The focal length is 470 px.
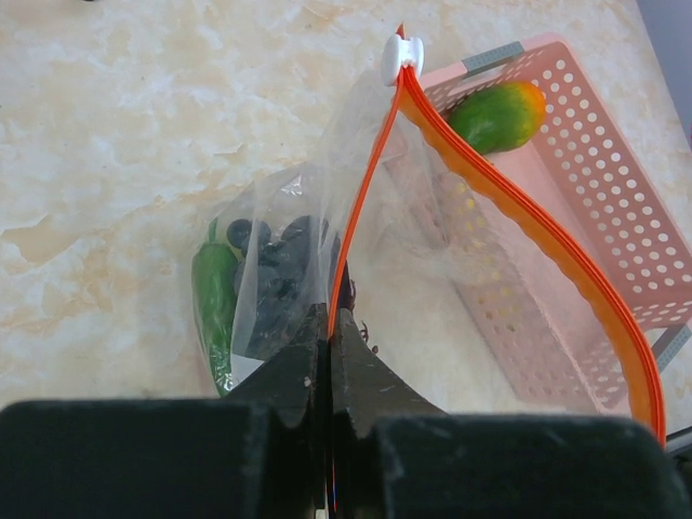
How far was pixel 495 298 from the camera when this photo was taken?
0.386 meters

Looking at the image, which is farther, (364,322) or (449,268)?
(449,268)

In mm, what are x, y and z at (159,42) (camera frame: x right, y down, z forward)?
(-148, -172, 363)

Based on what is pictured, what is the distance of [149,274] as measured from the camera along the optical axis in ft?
1.035

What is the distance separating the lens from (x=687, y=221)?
0.611 meters

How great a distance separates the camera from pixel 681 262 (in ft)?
1.480

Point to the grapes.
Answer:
(267, 276)

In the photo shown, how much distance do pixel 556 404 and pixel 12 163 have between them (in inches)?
17.35

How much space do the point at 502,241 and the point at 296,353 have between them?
28.3 cm

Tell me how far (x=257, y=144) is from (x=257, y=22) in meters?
0.121

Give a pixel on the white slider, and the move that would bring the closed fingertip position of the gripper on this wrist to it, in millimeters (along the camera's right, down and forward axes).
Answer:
[403,51], offset (24, -84, -3)

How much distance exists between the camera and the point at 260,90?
1.280 ft

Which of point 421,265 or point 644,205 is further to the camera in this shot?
point 644,205

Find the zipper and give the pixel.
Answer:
(539,215)

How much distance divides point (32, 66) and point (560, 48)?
0.448m

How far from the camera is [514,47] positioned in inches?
16.28

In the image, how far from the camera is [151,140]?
0.340 m

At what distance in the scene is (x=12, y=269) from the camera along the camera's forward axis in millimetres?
280

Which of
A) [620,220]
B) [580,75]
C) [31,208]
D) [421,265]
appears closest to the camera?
[31,208]

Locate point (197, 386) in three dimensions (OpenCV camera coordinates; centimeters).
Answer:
(-10.0, 8.6, 31.0)
